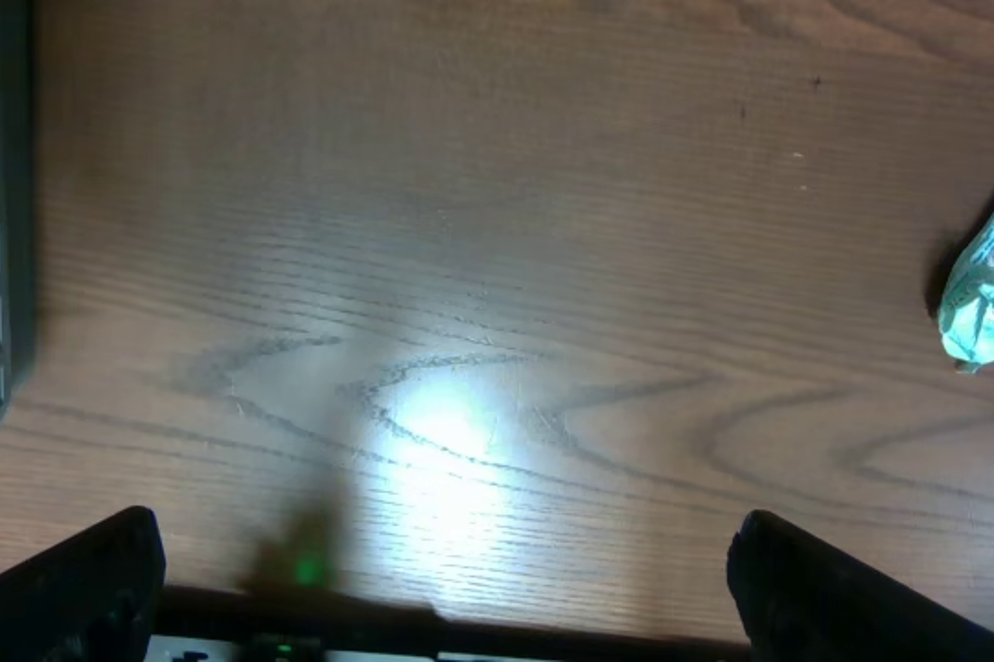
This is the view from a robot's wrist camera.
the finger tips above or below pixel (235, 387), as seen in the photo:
below
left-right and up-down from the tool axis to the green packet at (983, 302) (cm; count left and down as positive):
-27.5, 4.6
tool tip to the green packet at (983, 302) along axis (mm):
206
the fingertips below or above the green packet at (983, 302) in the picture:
below
